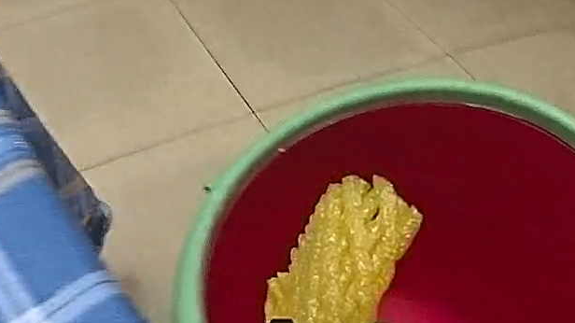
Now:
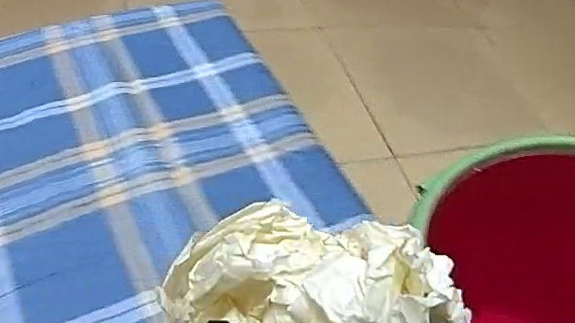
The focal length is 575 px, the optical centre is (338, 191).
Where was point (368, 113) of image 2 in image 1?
[220, 69]
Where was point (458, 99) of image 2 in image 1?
[319, 36]
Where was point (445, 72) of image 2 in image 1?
[301, 9]
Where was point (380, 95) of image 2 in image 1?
[232, 47]
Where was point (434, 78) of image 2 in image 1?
[290, 18]
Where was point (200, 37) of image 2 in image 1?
out of view
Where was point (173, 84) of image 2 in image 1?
out of view
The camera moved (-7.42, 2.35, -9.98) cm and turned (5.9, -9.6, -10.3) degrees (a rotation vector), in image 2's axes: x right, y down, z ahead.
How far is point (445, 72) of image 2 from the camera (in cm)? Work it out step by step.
Match in image 1: (301, 9)
Lens distortion: too large to triangulate
Depth by eye ≈ 144.2 cm
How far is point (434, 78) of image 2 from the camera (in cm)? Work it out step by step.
Match in image 1: (290, 18)
Lens distortion: too large to triangulate
Depth by eye ≈ 141.2 cm
